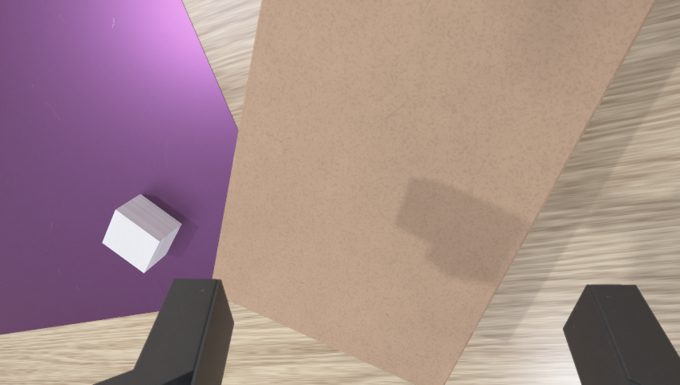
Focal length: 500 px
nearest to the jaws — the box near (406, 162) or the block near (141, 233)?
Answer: the box
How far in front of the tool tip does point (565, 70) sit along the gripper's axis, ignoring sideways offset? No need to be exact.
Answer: approximately 5 centimeters
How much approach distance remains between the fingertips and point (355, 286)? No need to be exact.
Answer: approximately 4 centimeters
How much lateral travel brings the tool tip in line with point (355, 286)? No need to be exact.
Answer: left 1 centimeter
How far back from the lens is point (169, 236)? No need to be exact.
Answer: approximately 24 centimeters
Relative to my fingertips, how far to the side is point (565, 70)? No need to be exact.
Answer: right 4 centimeters
